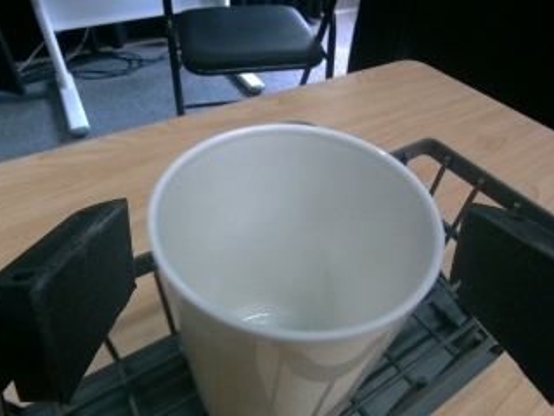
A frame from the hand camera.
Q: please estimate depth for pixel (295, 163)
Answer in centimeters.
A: around 12.6 cm
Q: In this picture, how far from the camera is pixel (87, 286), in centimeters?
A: around 7.1 cm
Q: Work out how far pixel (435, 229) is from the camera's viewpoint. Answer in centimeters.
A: around 8.4 cm
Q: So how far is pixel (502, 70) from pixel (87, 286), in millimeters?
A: around 1369 mm
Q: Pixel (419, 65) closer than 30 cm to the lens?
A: nope
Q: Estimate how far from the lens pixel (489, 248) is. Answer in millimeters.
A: around 83 mm
